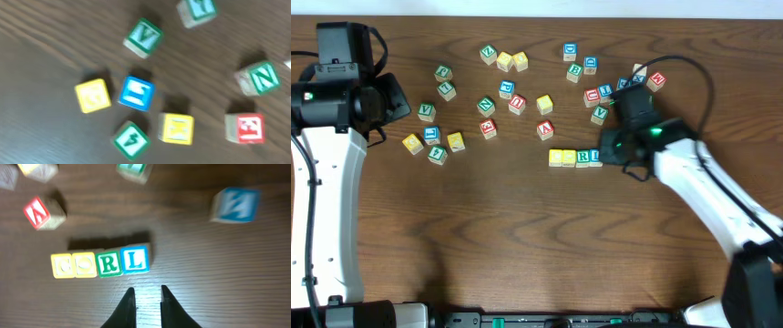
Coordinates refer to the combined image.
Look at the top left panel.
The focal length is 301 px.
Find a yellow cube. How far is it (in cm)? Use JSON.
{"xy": [91, 95], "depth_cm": 31.8}
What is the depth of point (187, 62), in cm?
35.5
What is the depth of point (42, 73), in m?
0.347
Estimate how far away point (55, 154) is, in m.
0.341
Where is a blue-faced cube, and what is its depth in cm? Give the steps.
Pixel: (136, 92)
Opposite edges: (122, 88), (151, 98)
Apparent span = √((151 − 122)² + (98 − 88)²) = 31 px
Actual span ≈ 3.2 cm
Distance from the camera = focal length × actual span / apparent span = 301 × 3.2 / 31 = 31.1 cm
